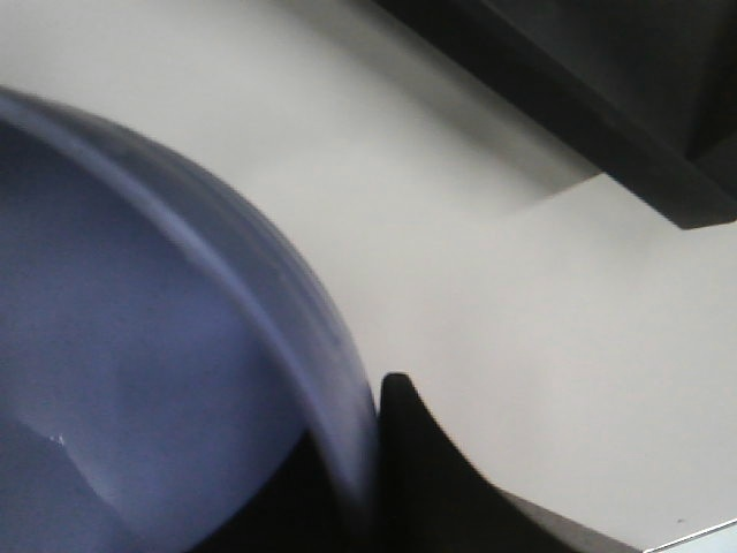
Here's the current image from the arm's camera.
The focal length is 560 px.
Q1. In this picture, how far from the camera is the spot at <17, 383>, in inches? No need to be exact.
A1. Around 6 inches.

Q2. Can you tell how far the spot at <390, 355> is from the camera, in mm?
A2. Around 429 millimetres.

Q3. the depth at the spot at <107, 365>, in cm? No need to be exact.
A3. Around 16 centimetres.

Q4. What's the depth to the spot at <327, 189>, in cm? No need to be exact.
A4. Around 33 centimetres.

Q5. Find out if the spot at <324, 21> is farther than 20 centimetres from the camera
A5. Yes.

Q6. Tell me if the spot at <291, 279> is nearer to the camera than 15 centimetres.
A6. Yes.

